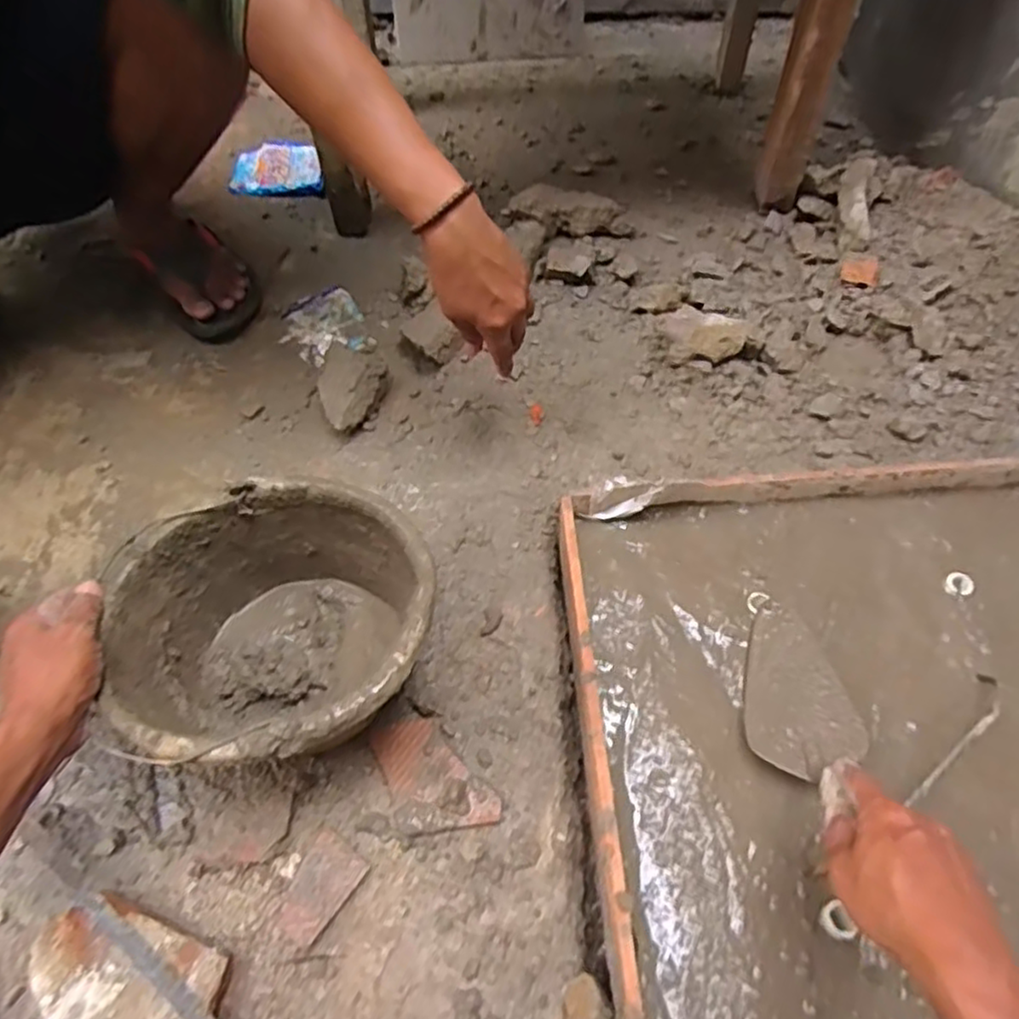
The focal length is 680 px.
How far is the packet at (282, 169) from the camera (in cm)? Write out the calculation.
Opposite edges: (228, 183), (324, 183)
Physical span ≈ 14.7 cm
Span in pixels = 324 - 228 = 96 px
Distance = focal length * physical span / span in pixels = 680 * 14.7 / 96 = 104.1 cm
